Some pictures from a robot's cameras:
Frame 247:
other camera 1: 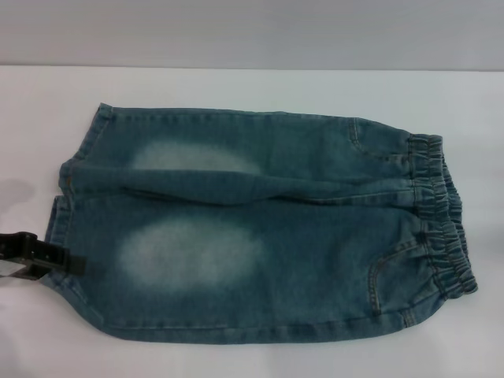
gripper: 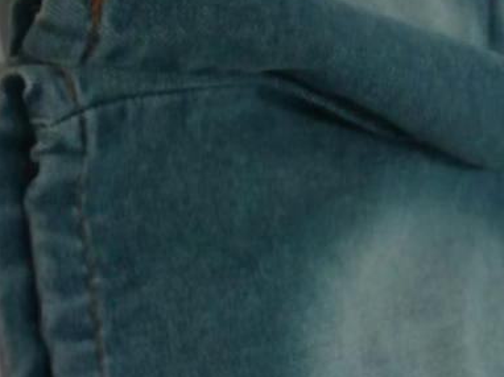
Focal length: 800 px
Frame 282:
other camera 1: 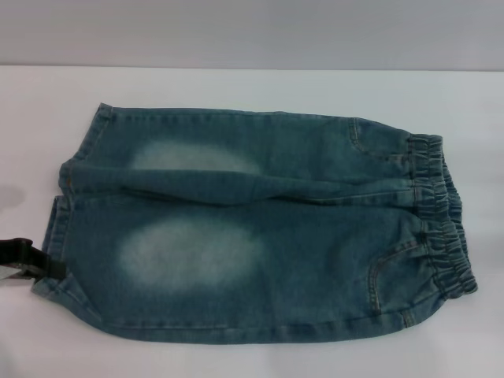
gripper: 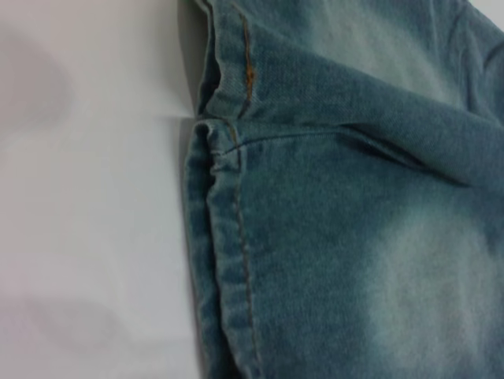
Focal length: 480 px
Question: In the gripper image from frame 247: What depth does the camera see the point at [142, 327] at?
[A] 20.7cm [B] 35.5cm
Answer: [A] 20.7cm

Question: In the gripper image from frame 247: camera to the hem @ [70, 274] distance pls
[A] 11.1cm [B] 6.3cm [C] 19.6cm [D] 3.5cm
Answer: [C] 19.6cm

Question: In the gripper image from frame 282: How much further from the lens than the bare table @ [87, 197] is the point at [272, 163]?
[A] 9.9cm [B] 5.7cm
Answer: [B] 5.7cm

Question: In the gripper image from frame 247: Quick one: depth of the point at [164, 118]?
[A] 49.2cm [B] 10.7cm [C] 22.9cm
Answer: [C] 22.9cm

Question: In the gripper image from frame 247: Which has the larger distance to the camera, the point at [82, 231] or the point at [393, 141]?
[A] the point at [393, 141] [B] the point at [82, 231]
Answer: [A] the point at [393, 141]

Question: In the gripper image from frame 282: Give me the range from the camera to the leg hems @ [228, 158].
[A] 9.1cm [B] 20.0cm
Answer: [B] 20.0cm

